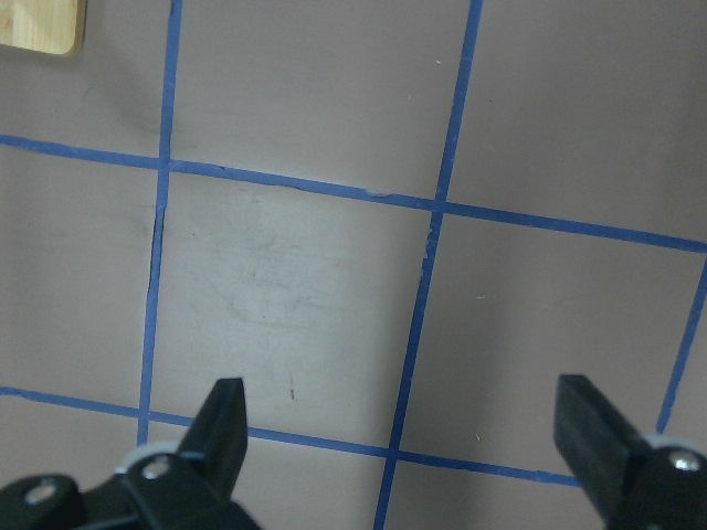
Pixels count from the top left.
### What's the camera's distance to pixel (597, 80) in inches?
Close to 16.4in.

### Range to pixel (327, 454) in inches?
The depth is 19.3in.

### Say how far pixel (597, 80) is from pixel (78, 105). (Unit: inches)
They're about 16.8in apart.

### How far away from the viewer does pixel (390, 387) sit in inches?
18.7in, roughly.

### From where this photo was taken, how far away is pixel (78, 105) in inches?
The camera is 17.1in from pixel (78, 105).

